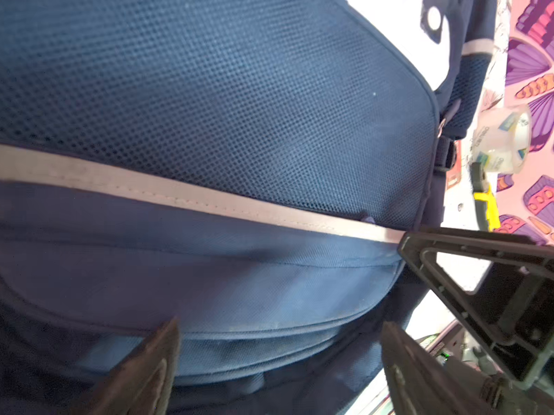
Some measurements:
Tell me how far it is between the surface at (38, 240) and the surface at (276, 167).
(a) 87 mm
(b) 57 mm
Answer: (a)
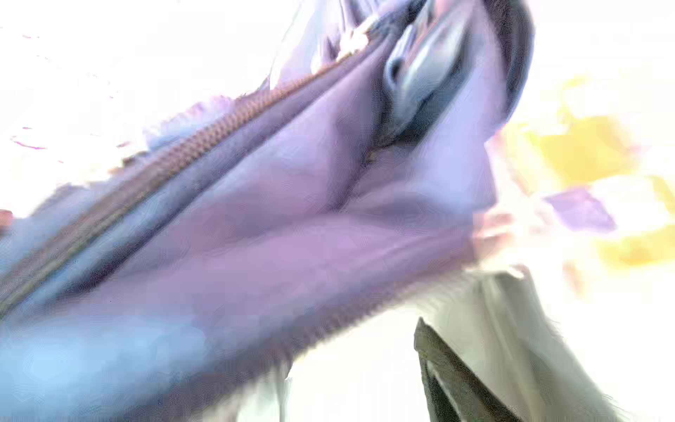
Tell me how far it is between the surface at (550, 95) and the surface at (476, 380).
(a) 170 mm
(b) 248 mm
Answer: (b)
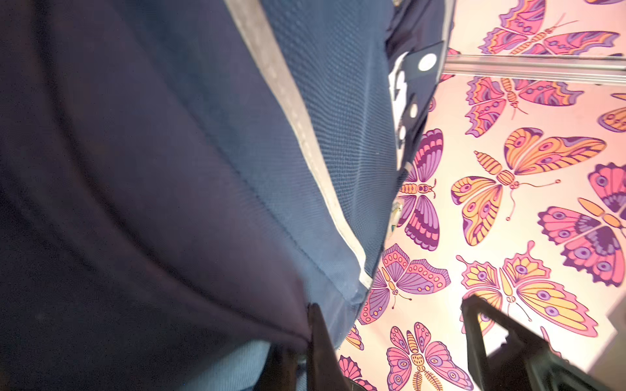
Tell me how far it is between the surface at (499, 359) and the surface at (452, 173).
(a) 322 mm
(b) 532 mm
(c) 195 mm
(d) 878 mm
Answer: (b)
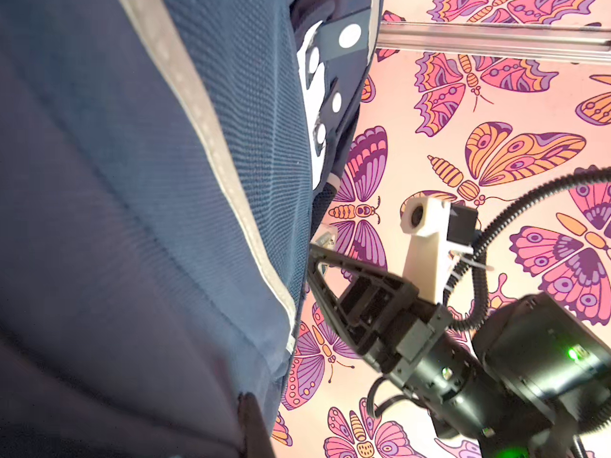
Tell me how far it is between the surface at (508, 182) and the surface at (510, 127).
(a) 135 mm
(b) 95 mm
Answer: (b)
